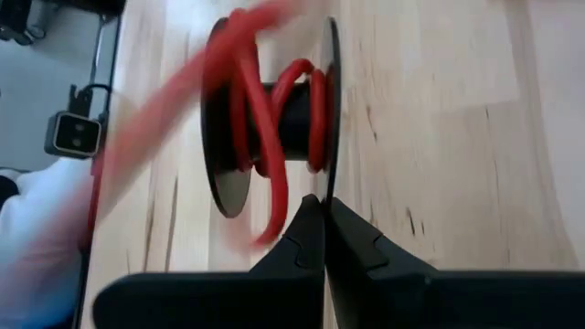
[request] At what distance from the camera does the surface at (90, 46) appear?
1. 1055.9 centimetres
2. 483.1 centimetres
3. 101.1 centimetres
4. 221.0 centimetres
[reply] 4. 221.0 centimetres
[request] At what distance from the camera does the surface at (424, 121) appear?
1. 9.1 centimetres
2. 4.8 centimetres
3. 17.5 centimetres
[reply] 3. 17.5 centimetres
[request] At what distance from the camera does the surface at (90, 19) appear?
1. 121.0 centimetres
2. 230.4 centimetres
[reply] 2. 230.4 centimetres
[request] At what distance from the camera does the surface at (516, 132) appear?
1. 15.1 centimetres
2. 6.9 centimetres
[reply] 1. 15.1 centimetres
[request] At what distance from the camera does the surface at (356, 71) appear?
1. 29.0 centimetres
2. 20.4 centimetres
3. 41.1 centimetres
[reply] 2. 20.4 centimetres
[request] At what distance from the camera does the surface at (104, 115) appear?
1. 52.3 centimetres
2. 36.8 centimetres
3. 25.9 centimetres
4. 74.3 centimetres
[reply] 2. 36.8 centimetres
